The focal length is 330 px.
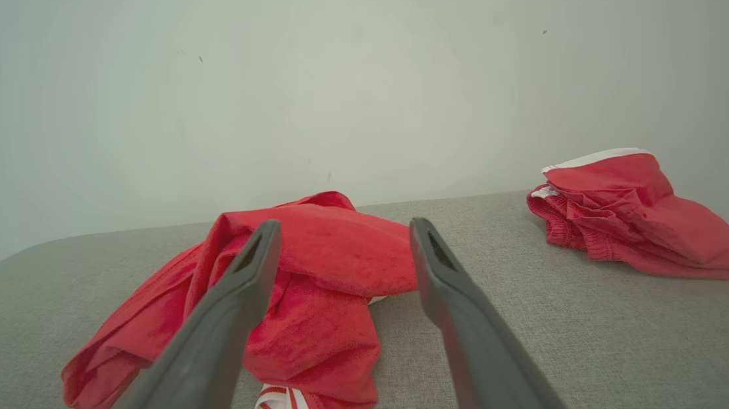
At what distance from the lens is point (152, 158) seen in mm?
622

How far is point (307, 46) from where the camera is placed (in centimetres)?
51.8

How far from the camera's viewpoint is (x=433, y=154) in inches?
22.74

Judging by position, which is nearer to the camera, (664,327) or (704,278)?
(664,327)

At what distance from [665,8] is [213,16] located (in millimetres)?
696

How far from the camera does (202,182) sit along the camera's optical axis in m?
0.64

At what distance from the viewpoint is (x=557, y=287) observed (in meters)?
0.27

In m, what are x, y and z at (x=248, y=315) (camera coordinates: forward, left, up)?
(0.080, 0.029, -0.027)

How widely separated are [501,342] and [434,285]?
0.02 meters

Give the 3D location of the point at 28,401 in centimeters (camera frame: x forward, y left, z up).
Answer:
(23.0, 25.7, -15.2)

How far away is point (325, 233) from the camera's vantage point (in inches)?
7.82

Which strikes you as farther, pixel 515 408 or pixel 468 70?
pixel 468 70

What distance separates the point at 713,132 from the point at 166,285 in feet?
2.63

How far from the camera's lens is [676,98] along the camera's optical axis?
1.668 feet

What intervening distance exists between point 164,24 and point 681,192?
946mm

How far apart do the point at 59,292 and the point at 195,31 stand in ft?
1.42

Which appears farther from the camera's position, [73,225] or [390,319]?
[73,225]

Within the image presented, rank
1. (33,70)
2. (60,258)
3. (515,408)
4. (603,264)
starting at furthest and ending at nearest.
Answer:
1. (33,70)
2. (60,258)
3. (603,264)
4. (515,408)

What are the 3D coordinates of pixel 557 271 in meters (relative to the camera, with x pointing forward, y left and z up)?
(0.289, -0.169, -0.058)

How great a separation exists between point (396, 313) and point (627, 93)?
53.7cm

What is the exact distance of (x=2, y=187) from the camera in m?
0.69

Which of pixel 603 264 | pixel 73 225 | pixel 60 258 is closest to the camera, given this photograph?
pixel 603 264

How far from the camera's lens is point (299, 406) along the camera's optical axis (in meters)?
0.18
